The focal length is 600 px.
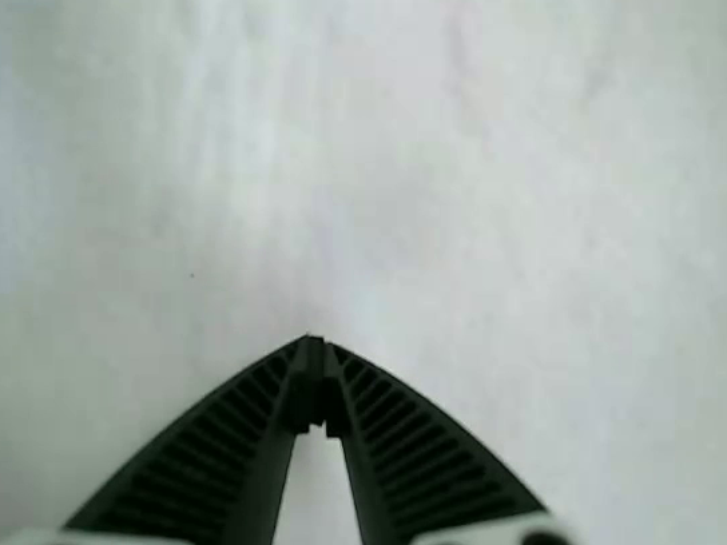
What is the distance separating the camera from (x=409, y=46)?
0.445ft

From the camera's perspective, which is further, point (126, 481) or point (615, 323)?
point (615, 323)

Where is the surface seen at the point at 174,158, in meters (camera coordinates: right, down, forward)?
(-0.045, -0.027, 0.143)

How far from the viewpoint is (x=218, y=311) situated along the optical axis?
141 mm

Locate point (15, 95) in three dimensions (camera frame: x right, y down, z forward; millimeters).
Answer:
(-86, -44, 148)

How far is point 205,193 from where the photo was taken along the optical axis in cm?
14.2

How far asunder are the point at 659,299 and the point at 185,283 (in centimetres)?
10.6

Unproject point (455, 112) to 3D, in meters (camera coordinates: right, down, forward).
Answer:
(0.020, -0.035, 0.134)

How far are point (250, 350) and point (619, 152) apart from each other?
92mm

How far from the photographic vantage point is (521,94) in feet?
0.435

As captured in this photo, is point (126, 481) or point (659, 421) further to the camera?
point (659, 421)

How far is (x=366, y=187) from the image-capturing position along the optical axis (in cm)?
13.7

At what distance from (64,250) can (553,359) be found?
11.7 centimetres

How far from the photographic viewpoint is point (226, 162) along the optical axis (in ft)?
0.463

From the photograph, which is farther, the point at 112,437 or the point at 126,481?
the point at 112,437

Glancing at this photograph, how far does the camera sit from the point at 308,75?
139 millimetres

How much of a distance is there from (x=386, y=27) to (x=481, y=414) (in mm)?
89

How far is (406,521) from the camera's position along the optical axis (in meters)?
0.083

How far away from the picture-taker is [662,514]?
0.129 meters

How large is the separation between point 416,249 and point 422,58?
0.043m

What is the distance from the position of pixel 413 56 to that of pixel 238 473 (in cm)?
9.5
